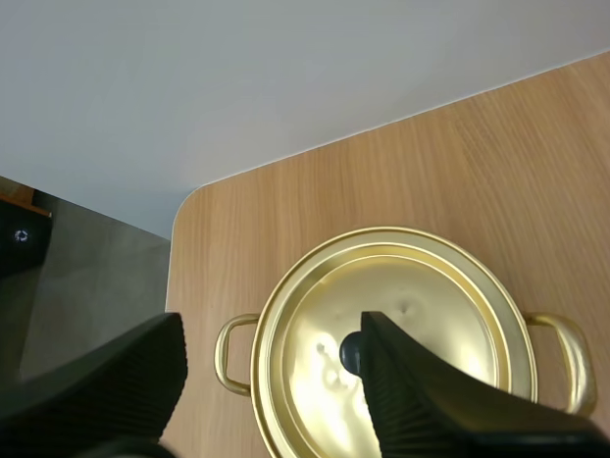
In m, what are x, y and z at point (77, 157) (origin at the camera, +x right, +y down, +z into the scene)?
(-0.231, -0.073, 0.390)

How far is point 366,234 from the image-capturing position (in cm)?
26.1

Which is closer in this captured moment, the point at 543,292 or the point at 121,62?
the point at 543,292

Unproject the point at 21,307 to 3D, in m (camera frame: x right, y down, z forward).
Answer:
(-1.310, 0.362, 1.768)

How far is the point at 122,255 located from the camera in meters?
1.57

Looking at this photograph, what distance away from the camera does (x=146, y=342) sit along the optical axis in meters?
0.09

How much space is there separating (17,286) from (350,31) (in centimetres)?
215.3

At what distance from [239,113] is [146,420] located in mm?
295

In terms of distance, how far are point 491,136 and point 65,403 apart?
13.36 inches

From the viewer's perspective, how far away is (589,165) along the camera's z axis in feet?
0.91

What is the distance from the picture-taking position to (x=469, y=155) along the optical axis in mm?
322

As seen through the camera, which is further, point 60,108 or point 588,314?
point 60,108

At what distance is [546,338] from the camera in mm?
251

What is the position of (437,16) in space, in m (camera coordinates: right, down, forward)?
(0.093, -0.149, 0.264)

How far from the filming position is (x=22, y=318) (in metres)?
1.74

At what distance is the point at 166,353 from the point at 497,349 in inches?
6.85

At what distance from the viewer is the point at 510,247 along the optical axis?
0.926 ft

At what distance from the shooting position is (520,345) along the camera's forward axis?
0.642 ft

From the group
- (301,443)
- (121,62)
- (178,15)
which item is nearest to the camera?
(301,443)

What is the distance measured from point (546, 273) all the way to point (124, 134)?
0.38m

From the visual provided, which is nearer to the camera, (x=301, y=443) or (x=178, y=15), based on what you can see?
(x=301, y=443)

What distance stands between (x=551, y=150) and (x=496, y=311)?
0.16m

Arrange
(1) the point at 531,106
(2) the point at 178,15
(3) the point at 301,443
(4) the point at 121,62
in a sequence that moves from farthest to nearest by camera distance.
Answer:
(1) the point at 531,106, (4) the point at 121,62, (2) the point at 178,15, (3) the point at 301,443
